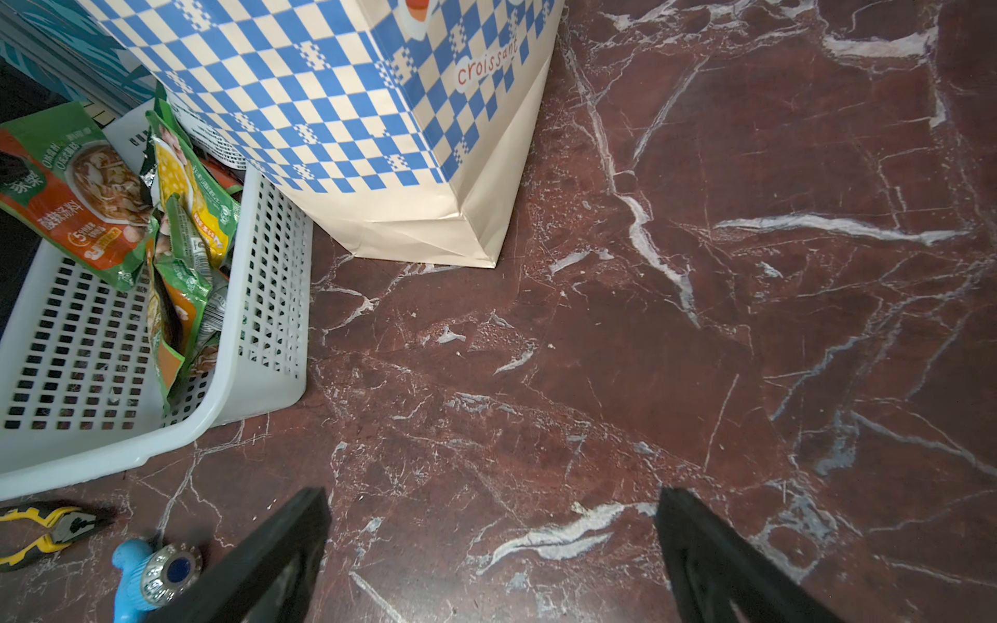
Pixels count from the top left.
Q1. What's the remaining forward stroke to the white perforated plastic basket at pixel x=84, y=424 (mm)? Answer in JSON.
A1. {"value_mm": 179}

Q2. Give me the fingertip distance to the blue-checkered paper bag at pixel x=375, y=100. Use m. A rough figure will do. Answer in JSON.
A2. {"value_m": 0.17}

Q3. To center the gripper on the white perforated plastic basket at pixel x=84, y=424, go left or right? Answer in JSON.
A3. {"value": "left"}

